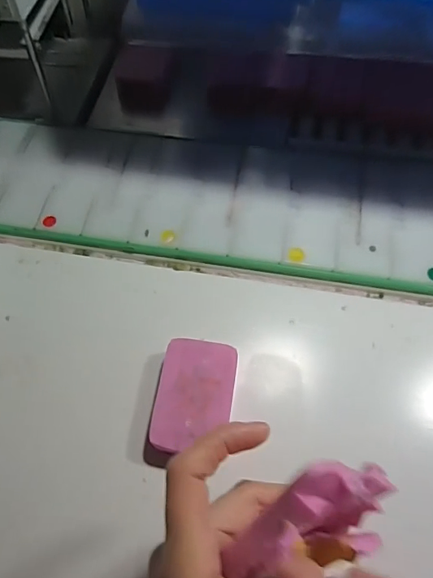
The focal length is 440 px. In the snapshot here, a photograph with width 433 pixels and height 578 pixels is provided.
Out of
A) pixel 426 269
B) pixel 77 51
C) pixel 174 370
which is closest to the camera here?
pixel 174 370

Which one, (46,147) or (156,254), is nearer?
(156,254)

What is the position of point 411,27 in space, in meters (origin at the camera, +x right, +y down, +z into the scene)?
(0.117, -0.156, 0.298)

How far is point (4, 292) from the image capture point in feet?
1.046

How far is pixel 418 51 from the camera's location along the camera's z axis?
30.4cm

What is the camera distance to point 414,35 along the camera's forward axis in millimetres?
300

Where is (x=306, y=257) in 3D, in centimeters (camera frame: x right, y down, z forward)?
(6.4, -2.1, 33.2)

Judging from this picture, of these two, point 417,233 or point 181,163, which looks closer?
point 417,233

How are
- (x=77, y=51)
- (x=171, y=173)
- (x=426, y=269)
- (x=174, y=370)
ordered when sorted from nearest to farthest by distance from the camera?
(x=174, y=370) < (x=426, y=269) < (x=171, y=173) < (x=77, y=51)

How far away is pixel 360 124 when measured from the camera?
0.417 metres

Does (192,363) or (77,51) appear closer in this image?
(192,363)

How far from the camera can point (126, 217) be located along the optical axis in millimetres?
348

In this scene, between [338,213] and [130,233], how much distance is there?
0.521 feet

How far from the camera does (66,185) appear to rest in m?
0.366

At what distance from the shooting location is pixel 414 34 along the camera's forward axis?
299 mm

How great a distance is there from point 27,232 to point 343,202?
24.7 cm

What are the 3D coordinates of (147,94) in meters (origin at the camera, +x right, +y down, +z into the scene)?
(-0.067, -0.179, 0.431)

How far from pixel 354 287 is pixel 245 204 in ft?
0.340

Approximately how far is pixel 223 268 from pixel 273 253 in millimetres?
38

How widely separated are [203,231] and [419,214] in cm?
16.2

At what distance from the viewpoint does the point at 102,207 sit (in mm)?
355

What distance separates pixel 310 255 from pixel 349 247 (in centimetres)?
3.0

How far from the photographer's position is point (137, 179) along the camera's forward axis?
0.371 metres
